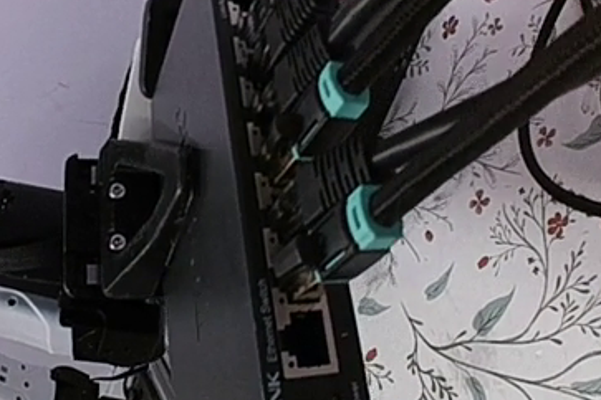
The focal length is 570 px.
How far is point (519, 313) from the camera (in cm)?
24.9
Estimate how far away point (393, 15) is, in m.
0.100
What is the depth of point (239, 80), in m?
0.151
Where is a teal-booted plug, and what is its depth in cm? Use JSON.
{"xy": [371, 235], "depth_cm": 9.6}
